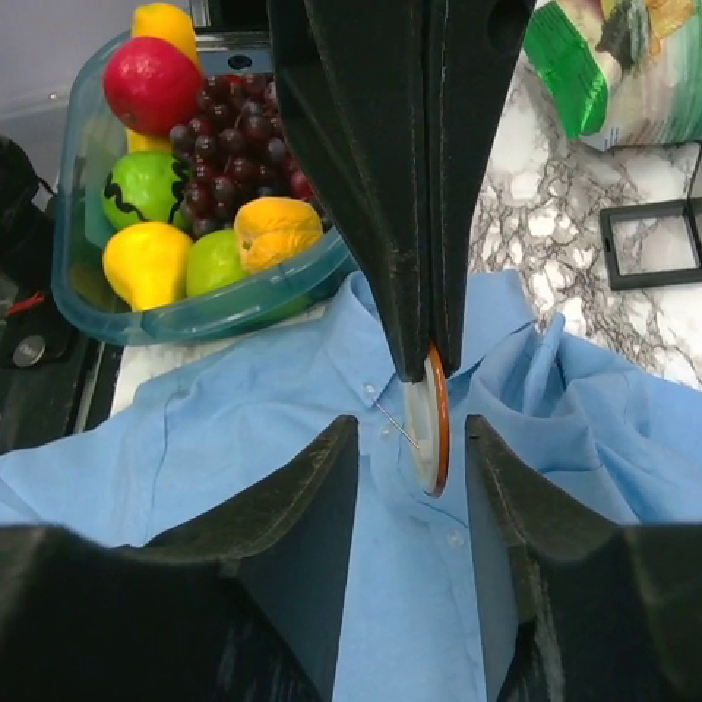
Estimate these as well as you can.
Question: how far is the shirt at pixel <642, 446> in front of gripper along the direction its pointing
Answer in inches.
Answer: about 2.3 inches

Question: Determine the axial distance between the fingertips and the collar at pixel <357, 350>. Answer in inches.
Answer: about 7.1 inches

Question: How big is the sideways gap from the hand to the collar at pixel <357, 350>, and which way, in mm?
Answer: left: 46 millimeters

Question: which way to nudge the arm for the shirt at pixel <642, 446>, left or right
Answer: right

